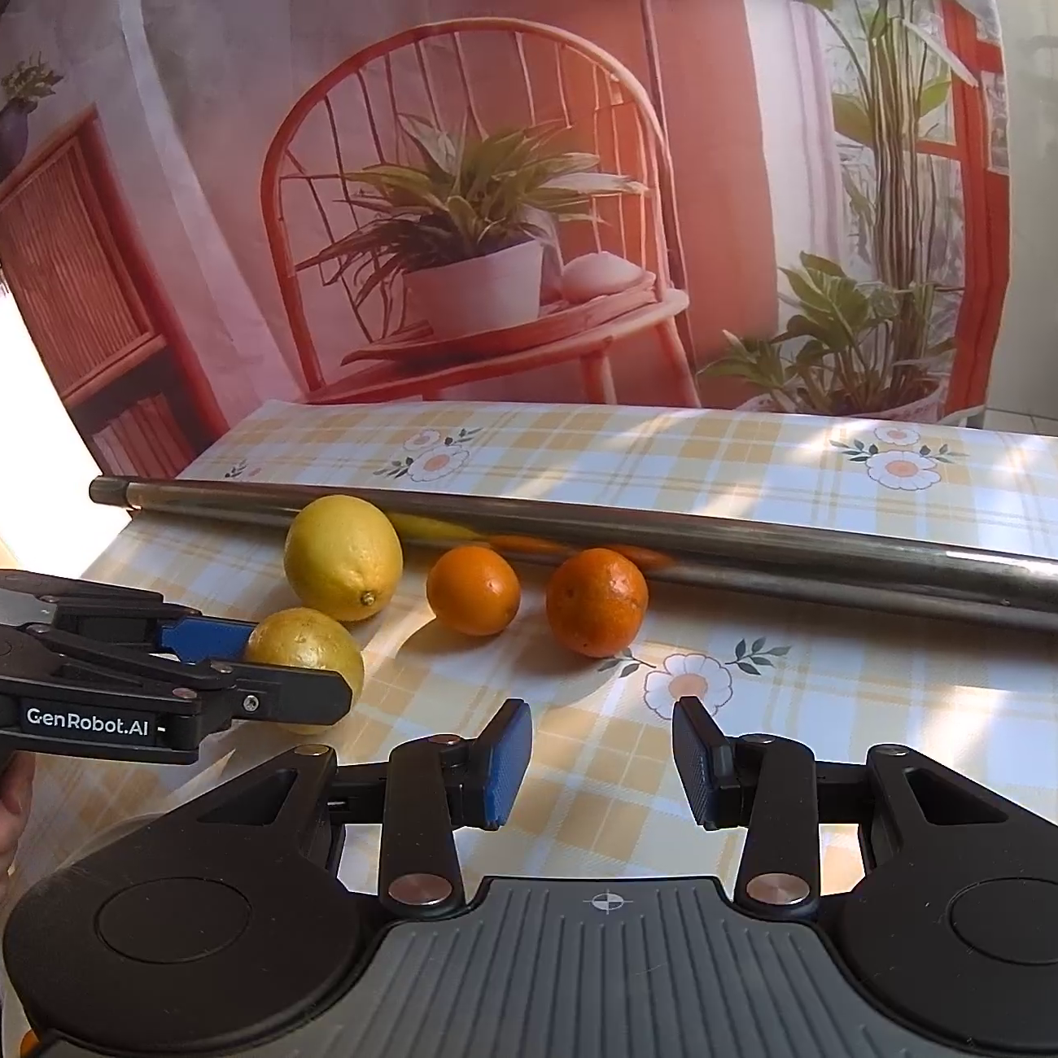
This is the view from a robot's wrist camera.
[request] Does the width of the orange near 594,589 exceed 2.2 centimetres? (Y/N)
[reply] Y
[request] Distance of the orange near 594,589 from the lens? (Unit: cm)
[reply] 21.2 centimetres
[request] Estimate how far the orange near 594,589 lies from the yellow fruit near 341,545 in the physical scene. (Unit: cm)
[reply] 11.1 centimetres
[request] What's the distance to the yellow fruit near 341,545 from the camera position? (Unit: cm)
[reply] 23.9 centimetres
